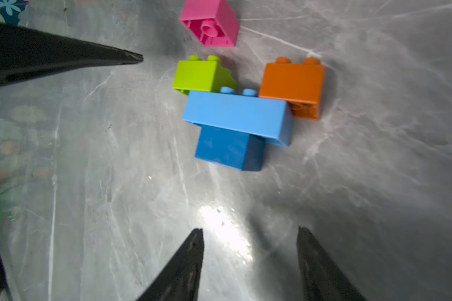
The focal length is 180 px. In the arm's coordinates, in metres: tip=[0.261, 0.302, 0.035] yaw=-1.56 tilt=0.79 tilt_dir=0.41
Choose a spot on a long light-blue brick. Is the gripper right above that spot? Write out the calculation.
Long light-blue brick: at (238, 114)
Spot straight below the gripper: (259, 229)
Gap right in the picture ≈ 0.001 m
Gap up in the picture ≈ 0.059 m
Picture right, in the arm's axes = (cos(yaw), sin(yaw)) = (cos(-1.56), sin(-1.56)) = (0.011, -1.000)
Picture up, in the arm's axes = (-sin(yaw), cos(yaw)) = (1.000, 0.011)
Move = gap right × picture right + gap up × picture up = 0.001 × (0.011, -1.000) + 0.059 × (1.000, 0.011) = (0.059, 0.000) m
Goal = tip + move = (0.261, 0.302) + (0.059, 0.000) = (0.320, 0.302) m
Length of the move = √(0.059² + 0.000²) = 0.059 m
Lined up (within 0.02 m)? 0.059 ≥ 0.02, so no
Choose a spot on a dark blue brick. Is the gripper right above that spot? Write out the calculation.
Dark blue brick: at (229, 148)
Spot straight below the gripper: (259, 229)
Gap right in the picture ≈ -0.005 m
Gap up in the picture ≈ 0.042 m
Picture right, in the arm's axes = (cos(yaw), sin(yaw)) = (cos(-1.56), sin(-1.56)) = (0.011, -1.000)
Picture up, in the arm's axes = (-sin(yaw), cos(yaw)) = (1.000, 0.011)
Move = gap right × picture right + gap up × picture up = -0.005 × (0.011, -1.000) + 0.042 × (1.000, 0.011) = (0.042, 0.005) m
Goal = tip + move = (0.261, 0.302) + (0.042, 0.005) = (0.303, 0.307) m
Length of the move = √(0.042² + 0.005²) = 0.042 m
Lined up (within 0.02 m)? 0.042 ≥ 0.02, so no
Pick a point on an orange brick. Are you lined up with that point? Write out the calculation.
Orange brick: at (292, 81)
Spot straight below the gripper: (259, 229)
Gap right in the picture ≈ 0.030 m
Gap up in the picture ≈ 0.072 m
Picture right, in the arm's axes = (cos(yaw), sin(yaw)) = (cos(-1.56), sin(-1.56)) = (0.011, -1.000)
Picture up, in the arm's axes = (-sin(yaw), cos(yaw)) = (1.000, 0.011)
Move = gap right × picture right + gap up × picture up = 0.030 × (0.011, -1.000) + 0.072 × (1.000, 0.011) = (0.072, -0.029) m
Goal = tip + move = (0.261, 0.302) + (0.072, -0.029) = (0.333, 0.273) m
Length of the move = √(0.072² + (-0.029)²) = 0.078 m
Lined up (within 0.02 m)? 0.078 ≥ 0.02, so no
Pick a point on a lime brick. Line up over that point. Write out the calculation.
Lime brick: at (198, 74)
Spot straight below the gripper: (259, 229)
Gap right in the picture ≈ -0.026 m
Gap up in the picture ≈ 0.086 m
Picture right, in the arm's axes = (cos(yaw), sin(yaw)) = (cos(-1.56), sin(-1.56)) = (0.011, -1.000)
Picture up, in the arm's axes = (-sin(yaw), cos(yaw)) = (1.000, 0.011)
Move = gap right × picture right + gap up × picture up = -0.026 × (0.011, -1.000) + 0.086 × (1.000, 0.011) = (0.086, 0.027) m
Goal = tip + move = (0.261, 0.302) + (0.086, 0.027) = (0.347, 0.329) m
Length of the move = √(0.086² + 0.027²) = 0.090 m
Already lined up (within 0.02 m)? 0.090 ≥ 0.02, so no
